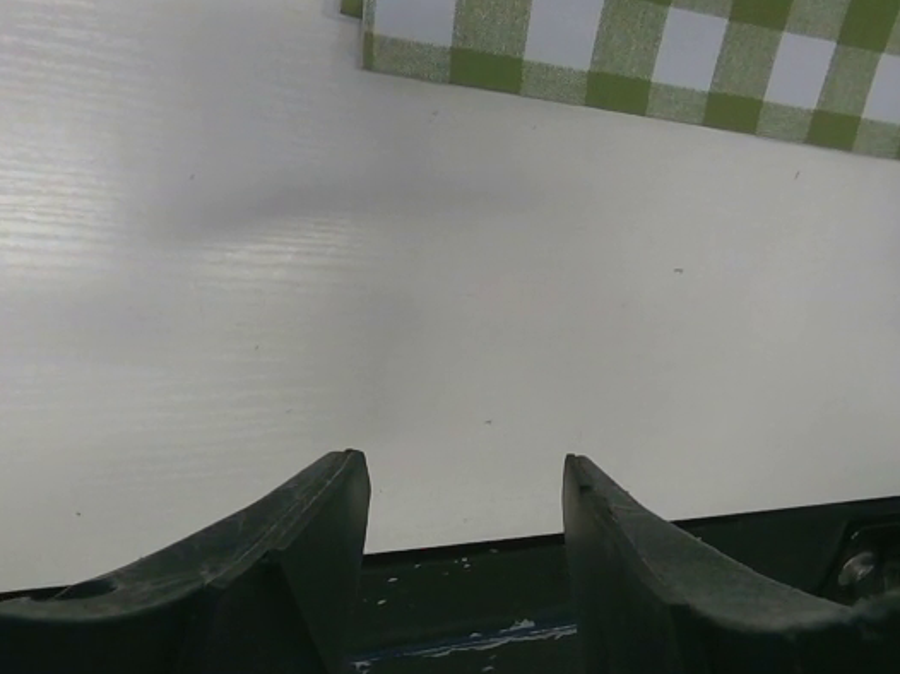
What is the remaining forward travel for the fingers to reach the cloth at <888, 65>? approximately 187 millimeters
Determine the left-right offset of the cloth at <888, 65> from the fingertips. 164 millimeters to the right
